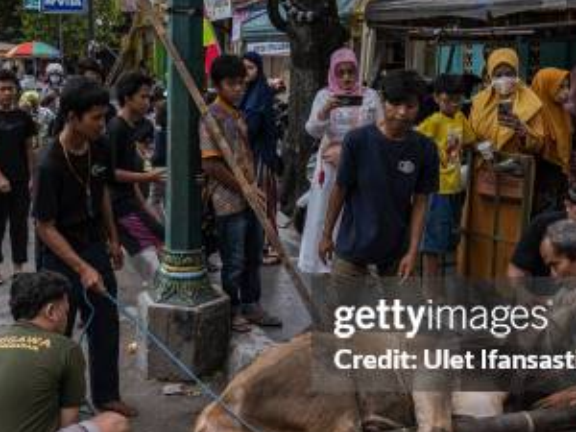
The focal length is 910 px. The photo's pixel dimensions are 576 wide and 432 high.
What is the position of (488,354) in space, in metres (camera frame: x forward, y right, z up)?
(4.78, 1.02, -0.71)

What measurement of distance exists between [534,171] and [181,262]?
250 centimetres

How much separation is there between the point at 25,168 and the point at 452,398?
169 inches

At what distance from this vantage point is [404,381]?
4.44 m

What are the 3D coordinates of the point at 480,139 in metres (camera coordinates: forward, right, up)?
(6.49, 1.34, 0.54)

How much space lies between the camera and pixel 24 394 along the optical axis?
10.6ft

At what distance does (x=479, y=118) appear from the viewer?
21.5 ft

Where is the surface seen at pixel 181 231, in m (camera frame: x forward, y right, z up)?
(5.41, -0.64, -0.09)

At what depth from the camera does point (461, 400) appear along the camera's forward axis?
449 centimetres

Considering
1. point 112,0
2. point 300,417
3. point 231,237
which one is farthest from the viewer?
point 112,0

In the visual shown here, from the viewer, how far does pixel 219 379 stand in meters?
5.40

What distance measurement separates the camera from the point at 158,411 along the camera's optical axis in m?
4.99

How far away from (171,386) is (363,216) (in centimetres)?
155

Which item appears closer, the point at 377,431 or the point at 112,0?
the point at 377,431

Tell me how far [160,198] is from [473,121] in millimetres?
4069

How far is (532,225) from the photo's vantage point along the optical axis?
179 inches

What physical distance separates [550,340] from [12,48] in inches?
1109

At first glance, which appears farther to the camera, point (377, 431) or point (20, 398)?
point (377, 431)

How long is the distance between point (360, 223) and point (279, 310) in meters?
1.80

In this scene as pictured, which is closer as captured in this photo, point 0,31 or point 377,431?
point 377,431

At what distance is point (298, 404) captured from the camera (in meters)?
4.15

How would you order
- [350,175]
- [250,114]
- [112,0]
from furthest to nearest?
1. [112,0]
2. [250,114]
3. [350,175]

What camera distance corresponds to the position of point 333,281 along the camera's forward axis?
201 inches
